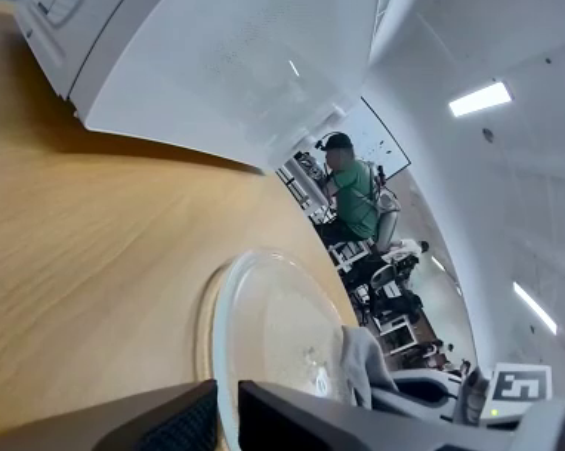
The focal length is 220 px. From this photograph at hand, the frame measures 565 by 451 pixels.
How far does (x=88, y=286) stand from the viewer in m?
0.07

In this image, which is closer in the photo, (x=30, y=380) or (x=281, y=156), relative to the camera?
(x=30, y=380)

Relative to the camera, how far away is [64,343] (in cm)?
5.1

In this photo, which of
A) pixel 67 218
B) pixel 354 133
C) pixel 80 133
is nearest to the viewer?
pixel 67 218

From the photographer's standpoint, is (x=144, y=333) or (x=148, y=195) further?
(x=148, y=195)

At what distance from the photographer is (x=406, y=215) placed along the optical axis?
4.22 meters

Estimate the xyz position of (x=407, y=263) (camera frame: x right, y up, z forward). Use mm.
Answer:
(1962, -523, 3431)

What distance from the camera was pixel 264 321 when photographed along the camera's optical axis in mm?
158

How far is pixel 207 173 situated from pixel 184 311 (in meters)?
0.19

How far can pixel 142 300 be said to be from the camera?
0.313 ft

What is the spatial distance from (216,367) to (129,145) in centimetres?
19.4

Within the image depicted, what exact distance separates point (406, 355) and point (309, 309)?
5.35 metres

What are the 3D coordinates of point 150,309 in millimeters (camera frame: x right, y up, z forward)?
(-68, -42, 96)

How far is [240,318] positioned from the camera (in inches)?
5.68

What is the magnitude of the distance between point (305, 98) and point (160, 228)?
0.26 metres

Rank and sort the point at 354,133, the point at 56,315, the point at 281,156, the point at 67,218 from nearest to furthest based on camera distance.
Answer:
the point at 56,315
the point at 67,218
the point at 281,156
the point at 354,133

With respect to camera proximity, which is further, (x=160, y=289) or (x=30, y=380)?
(x=160, y=289)

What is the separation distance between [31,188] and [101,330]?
8.7 cm

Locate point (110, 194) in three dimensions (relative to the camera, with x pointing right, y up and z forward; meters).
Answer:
(-0.108, 0.025, 0.119)

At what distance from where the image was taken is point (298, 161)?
163.2cm

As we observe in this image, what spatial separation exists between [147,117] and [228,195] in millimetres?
147

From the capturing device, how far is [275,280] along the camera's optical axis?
0.22 metres

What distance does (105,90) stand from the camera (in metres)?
0.09
